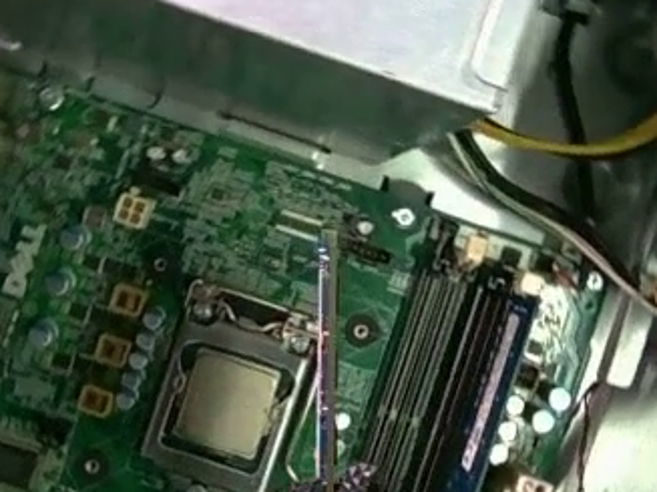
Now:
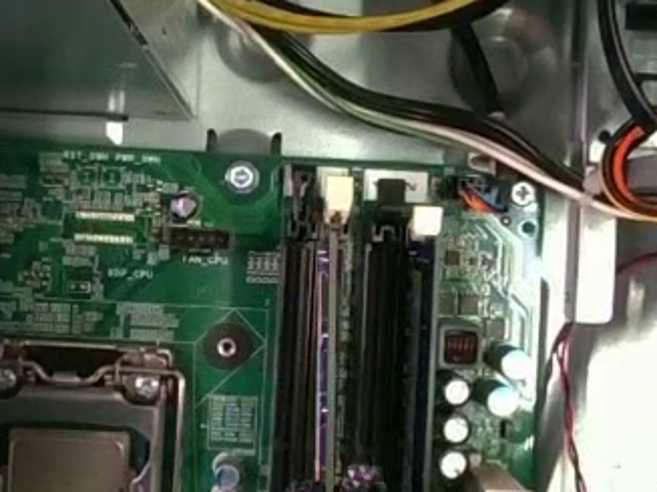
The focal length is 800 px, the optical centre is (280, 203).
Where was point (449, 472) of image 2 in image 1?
[494, 460]
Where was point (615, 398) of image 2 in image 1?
[616, 444]
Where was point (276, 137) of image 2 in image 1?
[430, 194]
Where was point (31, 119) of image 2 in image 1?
[263, 133]
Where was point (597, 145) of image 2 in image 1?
[654, 262]
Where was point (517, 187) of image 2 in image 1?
[591, 276]
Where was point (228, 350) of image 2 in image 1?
[361, 333]
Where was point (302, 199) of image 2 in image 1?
[444, 244]
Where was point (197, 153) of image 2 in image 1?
[376, 191]
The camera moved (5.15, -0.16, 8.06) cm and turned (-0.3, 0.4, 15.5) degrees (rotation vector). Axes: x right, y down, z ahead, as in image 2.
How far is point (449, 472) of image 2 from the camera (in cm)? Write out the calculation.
In image 1: (494, 460)
Lens distortion: small
With the camera's turn undone = (494, 460) rotated by (0.3, -0.4, -15.5) degrees = (548, 389)
Shift in x = 548 - 449 = 99 px
Pixels from centre = 548 - 280 = 268 px
Depth = (focal length * move right - pixels from centre * move ahead) / shift = (800 * 5.15 - 268 * 8.06) / 99 = (4120 - 2160.08) / 99 = 1959.92 / 99 = 19.8 cm
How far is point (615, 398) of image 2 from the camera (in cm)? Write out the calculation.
In image 1: (616, 444)
Lens distortion: small
With the camera's turn undone = (616, 444) rotated by (0.3, -0.4, -15.5) degrees = (660, 341)
Shift in y = 341 - 398 = -57 px
Pixels from centre = 341 - 203 = 138 px
Depth = (focal length * move down - pixels from centre * move ahead) / shift = (800 * (-0.16) - 138 * 8.06) / (-57) = (-128 - 1112.28) / (-57) = -1240.28 / (-57) = 21.8 cm
